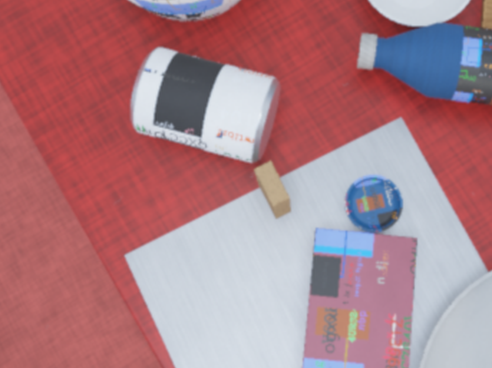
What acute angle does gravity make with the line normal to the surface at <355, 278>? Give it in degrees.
0 degrees

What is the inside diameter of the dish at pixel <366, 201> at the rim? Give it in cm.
4 cm

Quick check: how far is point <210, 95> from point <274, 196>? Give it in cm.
10 cm

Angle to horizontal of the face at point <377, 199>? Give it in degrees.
0 degrees

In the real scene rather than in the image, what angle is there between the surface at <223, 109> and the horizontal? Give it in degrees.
14 degrees

